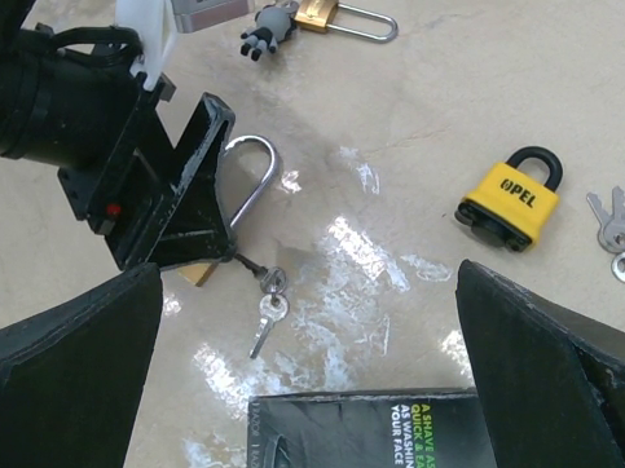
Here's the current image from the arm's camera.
Prompt: Say the depth of the yellow padlock @ (514, 197).
Response: About 29.8 centimetres from the camera.

Prompt: From this vantage point, how far off is the small brass padlock @ (329, 14)?
Response: Somewhere near 38.9 centimetres.

Prompt: What is the range offset of the spot at (322, 330) behind the spot at (346, 459)?
Response: The spot at (322, 330) is 7.4 centimetres farther back.

Prompt: Which of the spot at (334, 140) and the spot at (607, 234) is at the greater distance from the camera?
Response: The spot at (334, 140) is the farther one.

Prompt: The spot at (175, 446) is how far from the camera?
Response: The camera is 32.9 centimetres from the spot at (175, 446).

Prompt: For this image, determine the depth of the spot at (428, 164).
Response: About 34.5 centimetres from the camera.

Prompt: depth of the spot at (373, 247)
Response: The camera is 33.7 centimetres from the spot at (373, 247).

